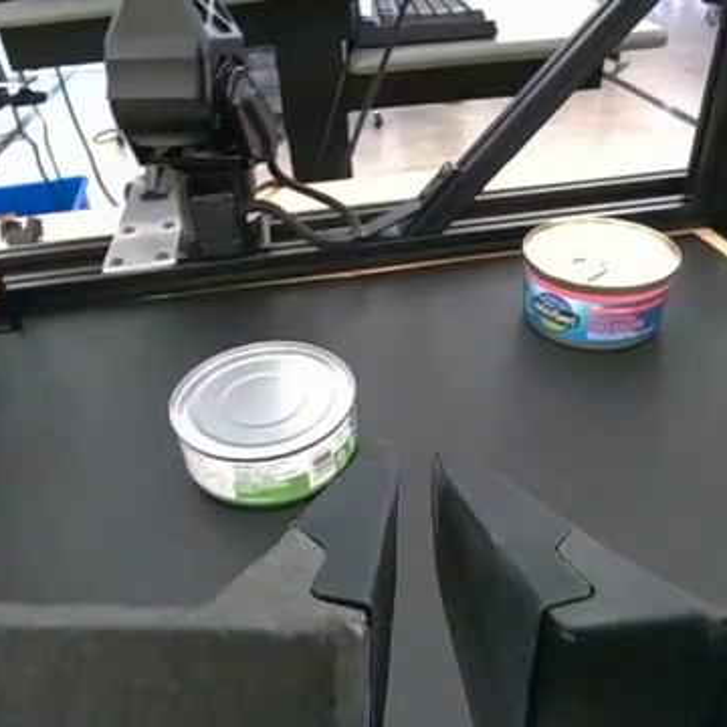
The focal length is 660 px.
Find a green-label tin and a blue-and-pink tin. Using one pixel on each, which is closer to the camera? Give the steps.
Green-label tin: at (267, 417), depth ≈ 29.2 cm
Blue-and-pink tin: at (602, 279), depth ≈ 35.3 cm
Compare the depths: 29.2 < 35.3
Closer to the camera: green-label tin
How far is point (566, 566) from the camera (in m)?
0.07
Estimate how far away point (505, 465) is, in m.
0.30
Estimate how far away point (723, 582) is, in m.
0.24
